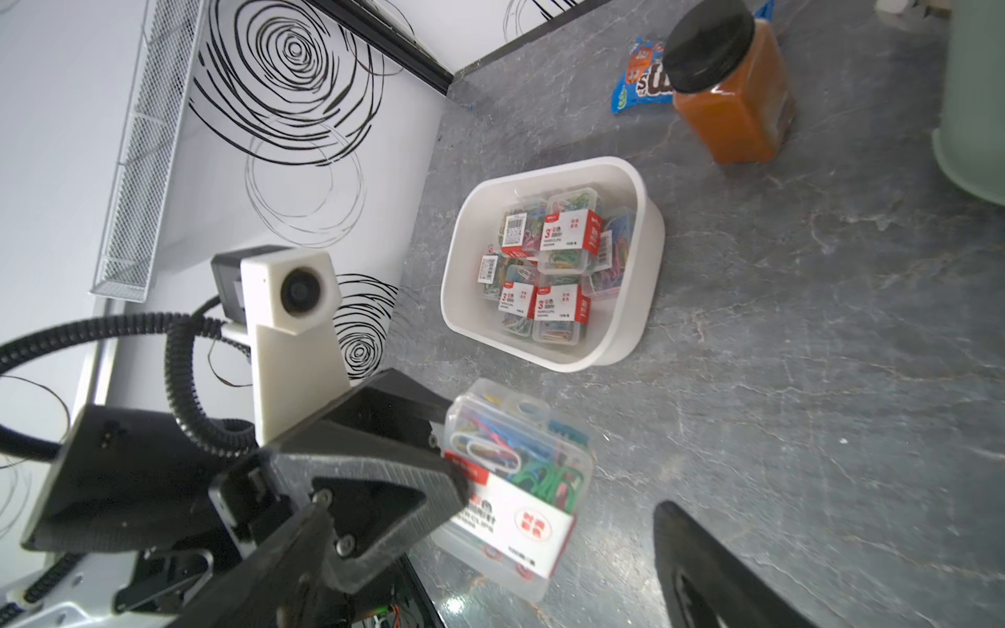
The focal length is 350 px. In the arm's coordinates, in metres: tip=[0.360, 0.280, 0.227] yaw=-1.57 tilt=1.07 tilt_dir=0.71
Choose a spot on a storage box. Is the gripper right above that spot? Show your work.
Storage box: pixel (649, 272)
Where the gripper would land: (567, 497)
Error right in the picture ~ -0.037 m (measured parallel to the ground, though from here the point appears right of the landing spot)
Error up in the picture ~ 0.125 m
Picture right, in the arm's axes = (cos(yaw), sin(yaw)) = (cos(-1.57), sin(-1.57)) = (0.001, -1.000)
Picture up, in the arm's axes = (-sin(yaw), cos(yaw)) = (1.000, 0.001)
Move = error right * picture right + error up * picture up = -0.037 * (0.001, -1.000) + 0.125 * (1.000, 0.001) = (0.125, 0.037) m
Goal = tip + move = (0.360, 0.280) + (0.125, 0.037) = (0.485, 0.317) m
Length of the move = sqrt(0.125**2 + 0.037**2) = 0.130 m
Lined up (within 0.02 m)? 0.130 >= 0.02, so no
